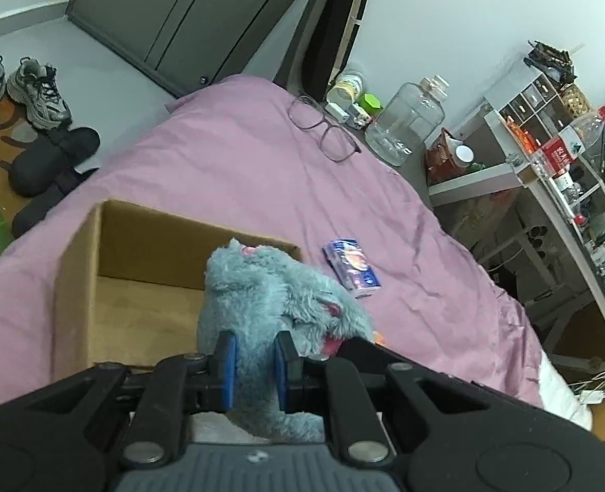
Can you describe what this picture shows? A black gripper holds a fluffy blue-grey toy beside an open box on a bed with pinkish-purple bedding, with glasses, a small packet, shoes and a cluttered desk around it.
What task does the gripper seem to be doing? It seems to be moving a soft toy into or out of an open box.
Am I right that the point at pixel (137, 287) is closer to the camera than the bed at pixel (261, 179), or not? yes
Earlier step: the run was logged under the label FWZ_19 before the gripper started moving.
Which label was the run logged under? FWZ_19
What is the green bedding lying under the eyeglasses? The bedding under the eyeglasses is pinkish-purple, not green.
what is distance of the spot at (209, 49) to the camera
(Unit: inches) 43.7
